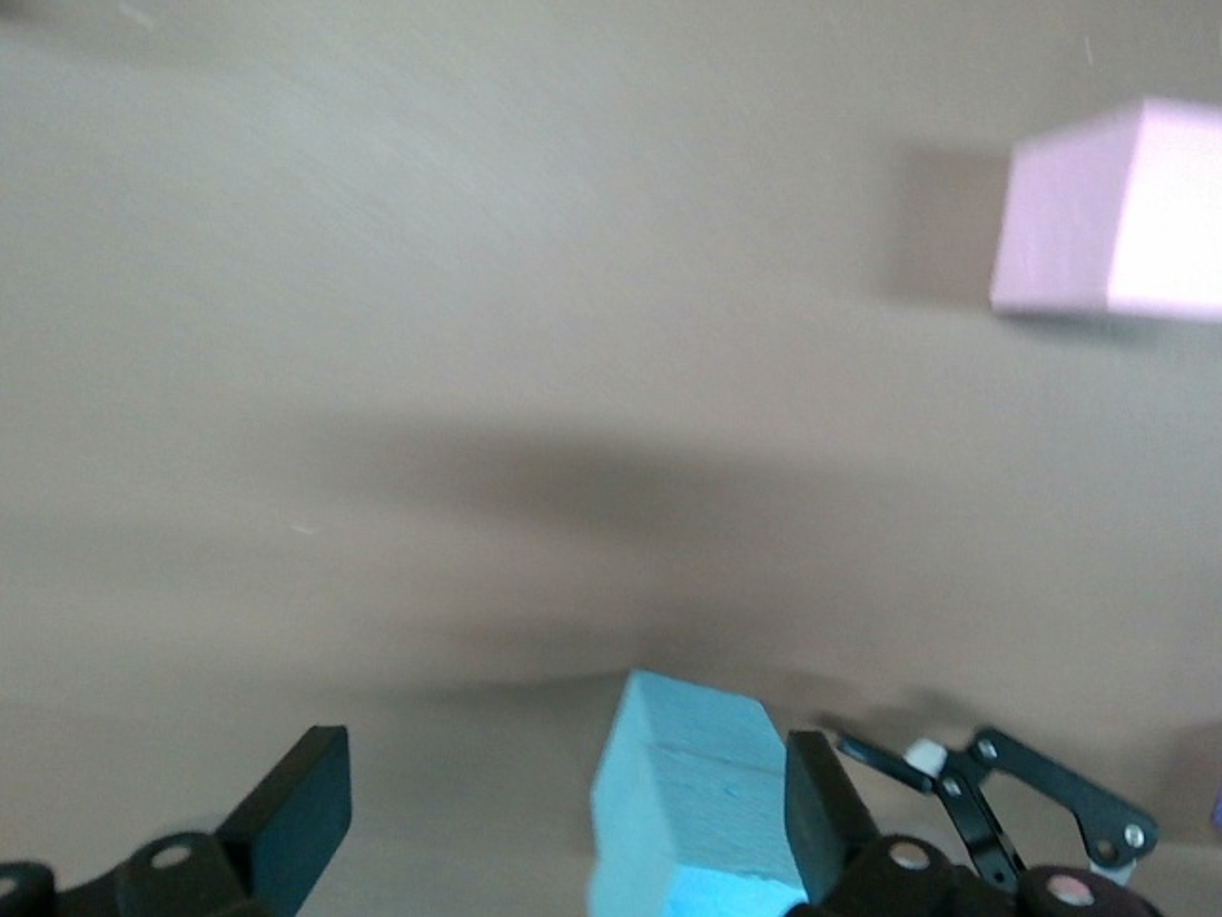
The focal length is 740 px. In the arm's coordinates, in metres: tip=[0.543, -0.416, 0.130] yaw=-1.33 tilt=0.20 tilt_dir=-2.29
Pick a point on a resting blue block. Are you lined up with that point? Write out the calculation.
Resting blue block: pixel (690, 784)
Going straight down, the gripper lands at: (551, 537)
Gap right in the picture: about 0.042 m
Gap up in the picture: about -0.066 m
Picture right, in the arm's axes = (cos(yaw), sin(yaw)) = (cos(-1.33), sin(-1.33)) = (0.238, -0.971)
Picture up, in the arm's axes = (-sin(yaw), cos(yaw)) = (0.971, 0.238)
Move = gap right * picture right + gap up * picture up = 0.042 * (0.238, -0.971) + (-0.066) * (0.971, 0.238) = (-0.054, -0.056) m
Target = tip + move = (0.543, -0.416) + (-0.054, -0.056) = (0.489, -0.472) m
Distance to move = sqrt((-0.054)^2 + (-0.056)^2) = 0.078 m
Lined up (within 0.02 m)? 0.078 >= 0.02, so no
